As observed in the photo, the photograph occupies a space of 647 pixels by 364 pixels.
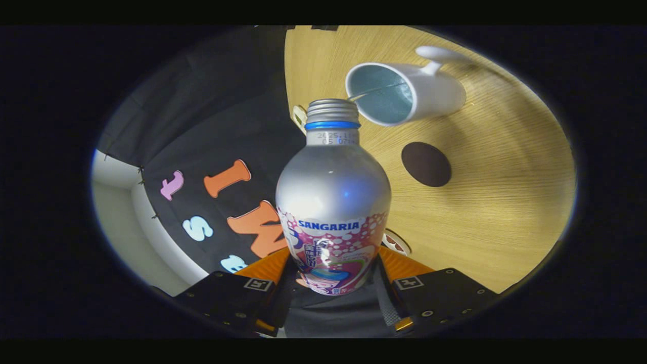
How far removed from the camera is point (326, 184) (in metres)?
0.07

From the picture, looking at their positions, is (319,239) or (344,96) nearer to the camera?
(319,239)

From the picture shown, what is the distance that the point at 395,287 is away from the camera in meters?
0.07

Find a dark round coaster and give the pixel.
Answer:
(426, 163)

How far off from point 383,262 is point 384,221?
0.04m

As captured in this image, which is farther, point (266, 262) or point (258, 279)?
point (266, 262)

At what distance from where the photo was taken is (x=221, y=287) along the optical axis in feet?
0.20

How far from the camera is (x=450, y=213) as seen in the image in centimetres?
20.0

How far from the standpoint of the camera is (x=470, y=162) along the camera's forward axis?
124mm

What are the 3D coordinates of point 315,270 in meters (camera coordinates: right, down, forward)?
(-0.006, 0.065, 0.093)

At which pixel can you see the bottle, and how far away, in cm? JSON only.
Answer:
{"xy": [333, 203], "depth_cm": 7.3}

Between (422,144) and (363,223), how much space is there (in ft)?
0.54

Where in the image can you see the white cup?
(406, 92)

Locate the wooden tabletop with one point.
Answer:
(508,212)

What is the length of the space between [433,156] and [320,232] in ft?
0.59

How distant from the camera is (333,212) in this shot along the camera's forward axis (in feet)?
0.24

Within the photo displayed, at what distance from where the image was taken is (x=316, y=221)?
75 mm

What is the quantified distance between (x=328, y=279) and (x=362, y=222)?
0.194 feet

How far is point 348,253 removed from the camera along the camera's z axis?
8.3 centimetres

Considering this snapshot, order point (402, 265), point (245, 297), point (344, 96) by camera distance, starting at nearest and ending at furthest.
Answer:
point (245, 297) → point (402, 265) → point (344, 96)

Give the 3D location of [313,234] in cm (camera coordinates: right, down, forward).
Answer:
(-0.5, 3.0, 7.9)
